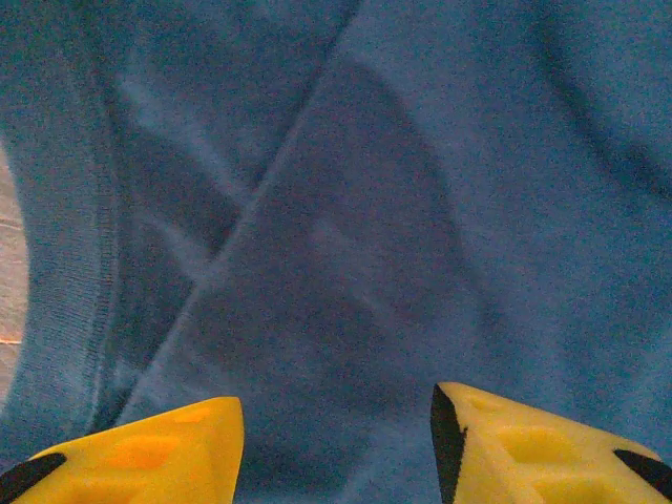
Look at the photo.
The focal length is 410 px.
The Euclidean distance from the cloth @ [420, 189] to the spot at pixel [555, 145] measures 3.6 centimetres.
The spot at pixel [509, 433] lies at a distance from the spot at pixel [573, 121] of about 7.9 centimetres.
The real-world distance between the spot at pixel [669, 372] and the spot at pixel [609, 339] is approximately 2.4 centimetres.
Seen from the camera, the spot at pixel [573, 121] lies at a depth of 10.3 centimetres.
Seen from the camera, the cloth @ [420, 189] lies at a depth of 10.7 centimetres.
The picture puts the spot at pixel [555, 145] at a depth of 10.4 centimetres.
